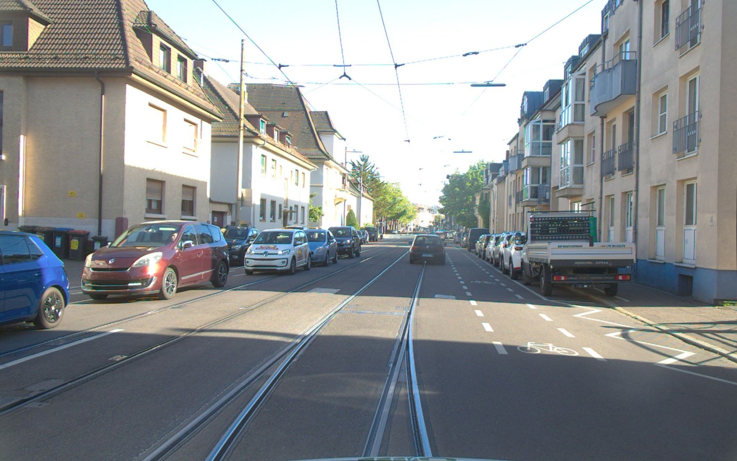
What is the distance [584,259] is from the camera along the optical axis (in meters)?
15.4

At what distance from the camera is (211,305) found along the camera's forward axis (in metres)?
11.9

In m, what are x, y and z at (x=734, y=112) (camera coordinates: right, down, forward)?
(8.48, -2.56, 14.60)

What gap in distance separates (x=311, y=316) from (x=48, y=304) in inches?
163

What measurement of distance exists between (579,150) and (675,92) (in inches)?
448

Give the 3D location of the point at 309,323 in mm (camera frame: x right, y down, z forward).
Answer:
(-1063, 1504, 10156)

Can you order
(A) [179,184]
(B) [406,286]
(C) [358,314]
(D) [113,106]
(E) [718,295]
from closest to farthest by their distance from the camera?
1. (C) [358,314]
2. (E) [718,295]
3. (B) [406,286]
4. (D) [113,106]
5. (A) [179,184]

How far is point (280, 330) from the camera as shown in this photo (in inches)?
364

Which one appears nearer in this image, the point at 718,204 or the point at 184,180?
the point at 718,204

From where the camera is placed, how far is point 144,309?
11.3 m

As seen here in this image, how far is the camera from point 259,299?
13.2 m

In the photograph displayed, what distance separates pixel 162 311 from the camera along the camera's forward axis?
441 inches

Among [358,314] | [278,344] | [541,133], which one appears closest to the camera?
[278,344]

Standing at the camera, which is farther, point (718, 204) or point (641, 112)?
point (641, 112)

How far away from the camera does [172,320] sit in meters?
10.0

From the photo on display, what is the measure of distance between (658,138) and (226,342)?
15436 mm

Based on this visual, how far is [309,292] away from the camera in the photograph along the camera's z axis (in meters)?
14.7

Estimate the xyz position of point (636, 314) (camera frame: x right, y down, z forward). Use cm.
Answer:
(564, 180, 1335)

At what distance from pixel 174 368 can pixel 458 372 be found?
307cm

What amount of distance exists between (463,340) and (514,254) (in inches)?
540

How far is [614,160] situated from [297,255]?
12162 millimetres

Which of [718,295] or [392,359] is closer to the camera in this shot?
[392,359]

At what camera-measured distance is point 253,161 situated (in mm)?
39839
